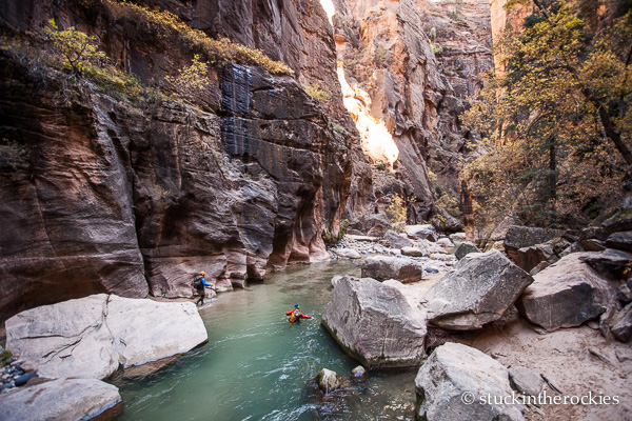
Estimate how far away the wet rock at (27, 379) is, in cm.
481.8
